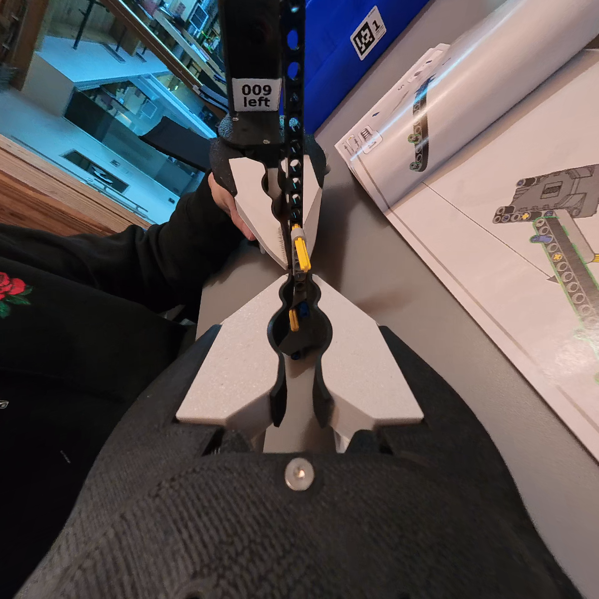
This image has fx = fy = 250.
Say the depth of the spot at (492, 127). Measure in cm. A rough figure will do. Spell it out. sixteen centimetres
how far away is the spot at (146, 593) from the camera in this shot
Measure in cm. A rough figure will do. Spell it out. four centimetres
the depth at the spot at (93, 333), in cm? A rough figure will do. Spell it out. thirty-one centimetres
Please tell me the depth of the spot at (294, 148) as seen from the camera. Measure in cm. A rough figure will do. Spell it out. eleven centimetres
